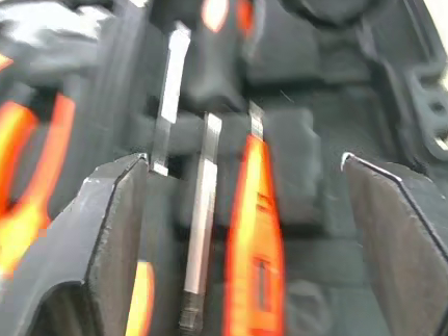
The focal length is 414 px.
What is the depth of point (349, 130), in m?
0.182
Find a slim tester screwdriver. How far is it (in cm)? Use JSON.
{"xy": [254, 250], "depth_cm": 14.5}
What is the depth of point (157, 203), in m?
0.166
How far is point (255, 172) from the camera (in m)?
0.162
